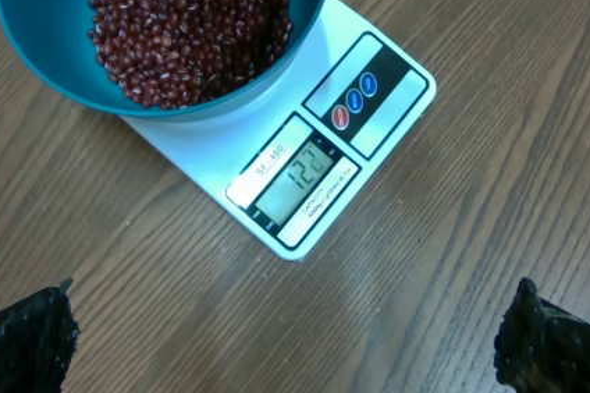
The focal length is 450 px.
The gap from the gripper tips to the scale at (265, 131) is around 19 cm.
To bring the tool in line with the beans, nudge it left.
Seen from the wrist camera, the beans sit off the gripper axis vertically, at 3 cm up.
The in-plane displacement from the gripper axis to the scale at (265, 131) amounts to 2 cm left and 4 cm down.
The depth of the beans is 26 cm.
